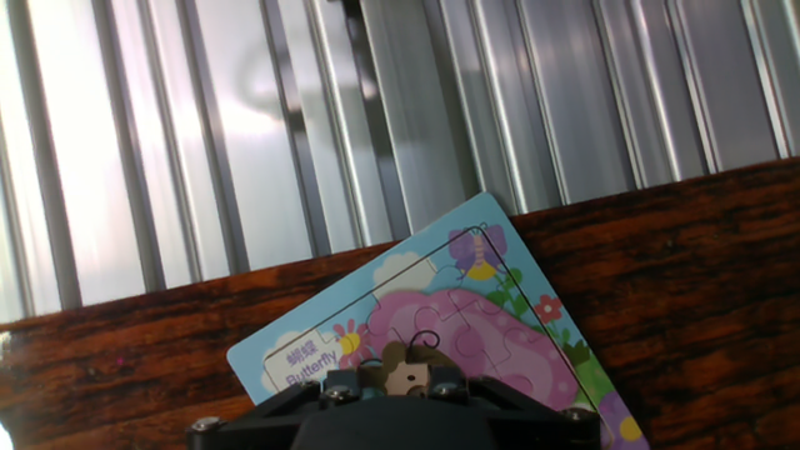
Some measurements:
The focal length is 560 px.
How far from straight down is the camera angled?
4 degrees
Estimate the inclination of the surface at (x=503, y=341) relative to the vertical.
88 degrees
